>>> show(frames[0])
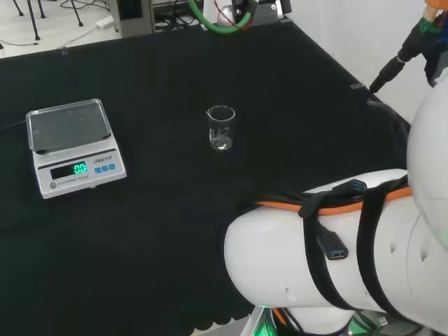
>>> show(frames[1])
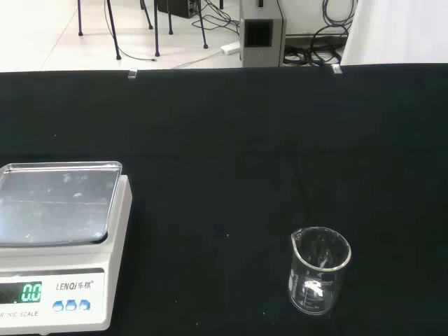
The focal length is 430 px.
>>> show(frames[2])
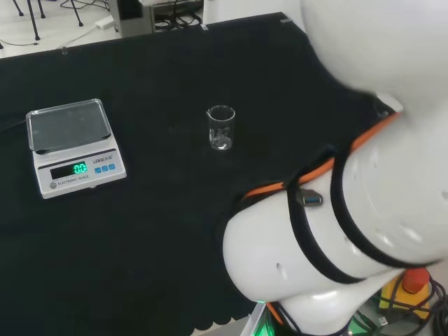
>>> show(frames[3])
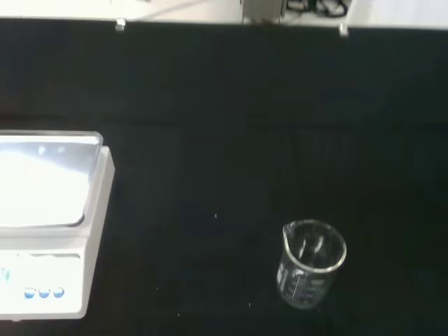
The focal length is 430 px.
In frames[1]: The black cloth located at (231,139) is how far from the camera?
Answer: The scene depth at the black cloth located at (231,139) is 83.4 cm.
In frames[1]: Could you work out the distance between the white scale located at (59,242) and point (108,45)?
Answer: Point (108,45) lies at a distance from the white scale located at (59,242) of about 222.7 cm.
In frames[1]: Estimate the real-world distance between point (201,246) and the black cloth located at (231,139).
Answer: Between point (201,246) and the black cloth located at (231,139), the distance is 26.8 cm.
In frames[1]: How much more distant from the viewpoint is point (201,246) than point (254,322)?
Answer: Along the optical axis, point (201,246) is offset behind point (254,322) by 9.1 cm.
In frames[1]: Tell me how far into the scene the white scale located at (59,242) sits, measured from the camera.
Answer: The photo places the white scale located at (59,242) at a depth of 54.3 cm.
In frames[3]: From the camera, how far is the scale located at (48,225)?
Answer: The scale located at (48,225) is at a depth of 50.1 cm.
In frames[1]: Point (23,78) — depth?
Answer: The distance from the camera to point (23,78) is 100.8 cm.
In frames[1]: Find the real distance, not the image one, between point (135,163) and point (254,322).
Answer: Point (254,322) lies at a distance from point (135,163) of about 37.0 cm.
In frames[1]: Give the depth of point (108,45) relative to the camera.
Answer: The range from the camera to point (108,45) is 255.5 cm.
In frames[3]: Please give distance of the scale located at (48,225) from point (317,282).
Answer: As the crow flies, the scale located at (48,225) to point (317,282) is 31.5 cm.
